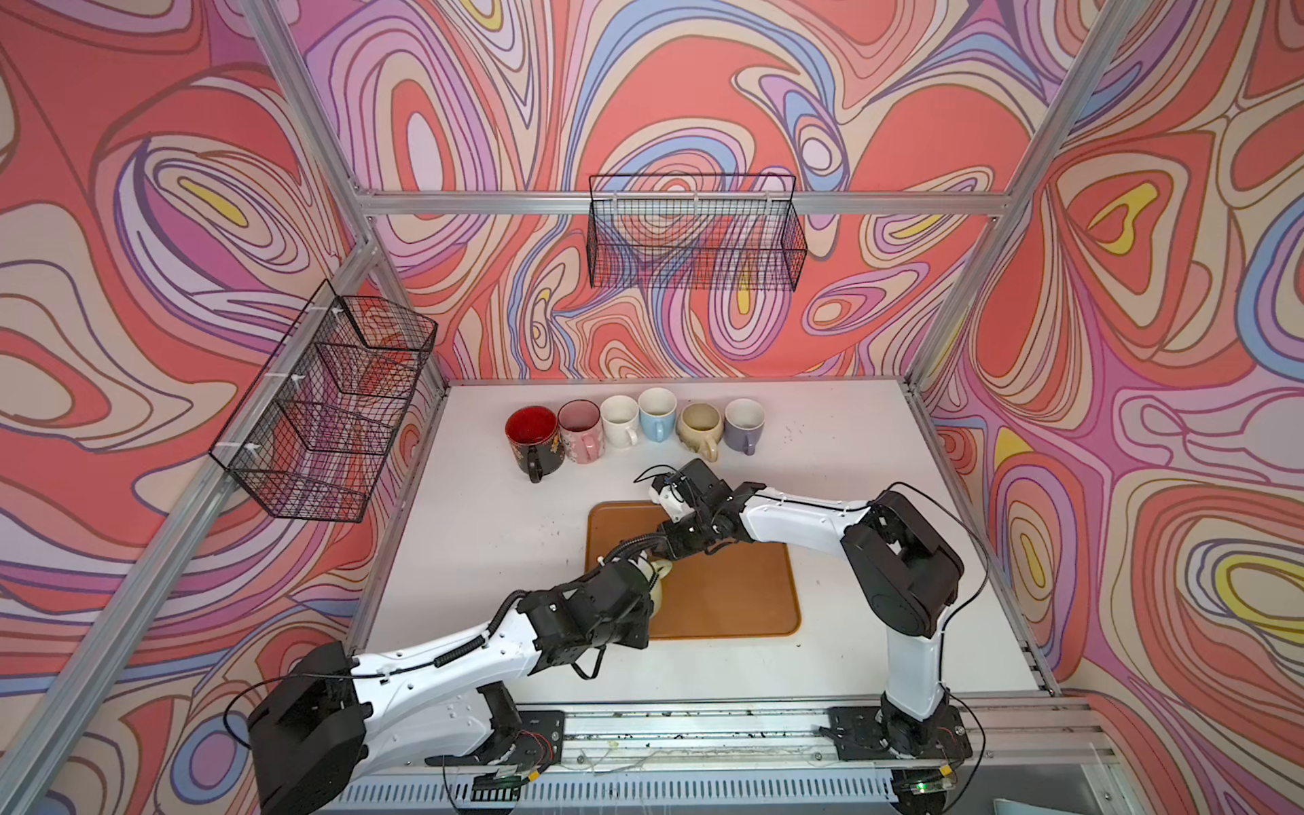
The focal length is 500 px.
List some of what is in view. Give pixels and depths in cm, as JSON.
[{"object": "purple mug", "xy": [743, 423], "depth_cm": 110.8}, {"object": "beige ceramic teapot", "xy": [700, 421], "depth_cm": 111.0}, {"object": "pink floral mug", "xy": [579, 428], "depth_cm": 100.4}, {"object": "white cream mug", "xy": [619, 412], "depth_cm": 107.1}]
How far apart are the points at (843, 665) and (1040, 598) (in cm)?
37.8
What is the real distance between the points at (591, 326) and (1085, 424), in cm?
92.7
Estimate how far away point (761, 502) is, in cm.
67.2
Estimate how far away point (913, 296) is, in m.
1.10
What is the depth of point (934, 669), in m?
0.59
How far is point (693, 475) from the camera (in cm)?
77.1
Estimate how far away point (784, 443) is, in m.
1.12
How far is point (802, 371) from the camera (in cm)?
126.5
